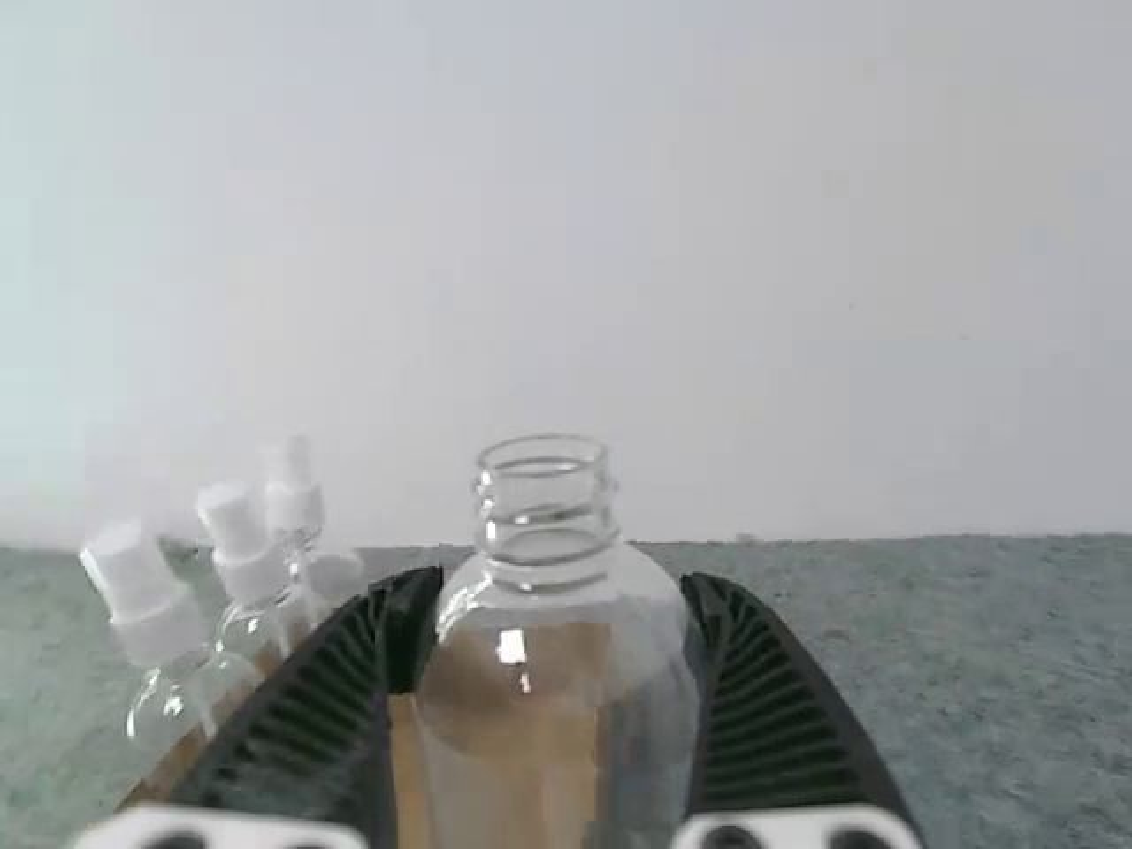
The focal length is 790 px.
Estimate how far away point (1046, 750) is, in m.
0.30
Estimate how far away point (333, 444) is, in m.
0.52
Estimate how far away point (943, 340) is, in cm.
42.1
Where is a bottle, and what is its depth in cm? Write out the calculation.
Location: (556, 703)
Opposite edges: (430, 642), (699, 642)
Size in the image = 699 - 430 = 269 px
Real size ≈ 3.8 cm
Distance = focal length · real size / size in the image = 790 · 3.8 / 269 = 11.2 cm
